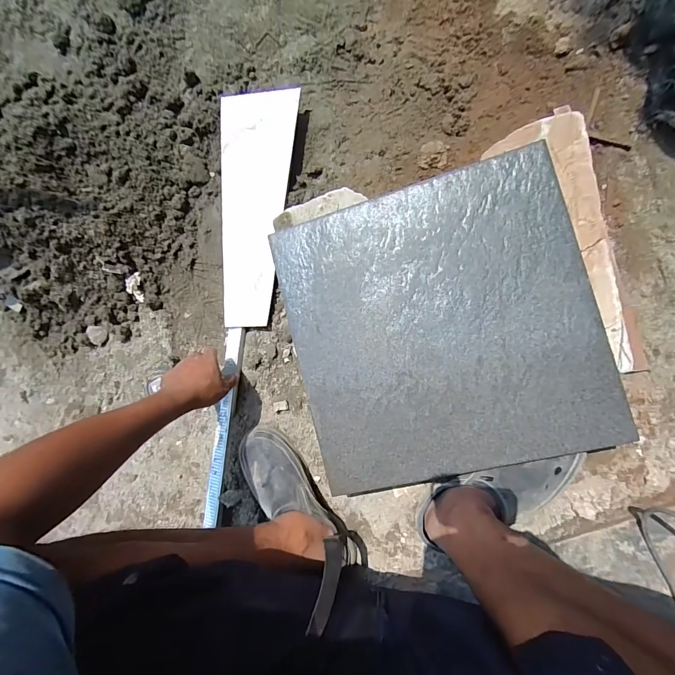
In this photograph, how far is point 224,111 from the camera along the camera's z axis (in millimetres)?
616

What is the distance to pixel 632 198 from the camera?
0.510 m

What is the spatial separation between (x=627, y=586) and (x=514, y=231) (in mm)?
495

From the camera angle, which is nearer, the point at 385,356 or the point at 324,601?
the point at 324,601

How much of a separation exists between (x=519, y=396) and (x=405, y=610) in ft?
0.943

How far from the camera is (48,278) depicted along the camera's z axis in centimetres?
64.1

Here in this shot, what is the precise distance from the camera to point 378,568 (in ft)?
1.860

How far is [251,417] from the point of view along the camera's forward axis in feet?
2.037

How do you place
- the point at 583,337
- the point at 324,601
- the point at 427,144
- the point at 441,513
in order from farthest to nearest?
the point at 427,144, the point at 441,513, the point at 583,337, the point at 324,601

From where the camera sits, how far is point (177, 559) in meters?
0.334

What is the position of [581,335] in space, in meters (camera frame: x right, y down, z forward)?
(0.308, -0.002, 0.444)

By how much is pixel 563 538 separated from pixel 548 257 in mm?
384

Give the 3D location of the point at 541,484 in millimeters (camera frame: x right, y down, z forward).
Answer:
(270, 194, 466)

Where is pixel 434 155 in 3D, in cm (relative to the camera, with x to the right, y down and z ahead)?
(15.6, -29.3, 56.7)

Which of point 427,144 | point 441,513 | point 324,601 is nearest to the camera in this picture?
point 324,601

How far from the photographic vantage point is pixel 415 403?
48.4 centimetres

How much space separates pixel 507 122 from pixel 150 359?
754 millimetres

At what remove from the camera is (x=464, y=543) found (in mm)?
414

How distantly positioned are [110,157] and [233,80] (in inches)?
10.73

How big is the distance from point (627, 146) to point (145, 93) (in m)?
0.840

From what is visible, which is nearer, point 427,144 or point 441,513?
point 441,513

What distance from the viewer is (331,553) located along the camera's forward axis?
1.457 ft

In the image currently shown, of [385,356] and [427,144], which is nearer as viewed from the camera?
[385,356]
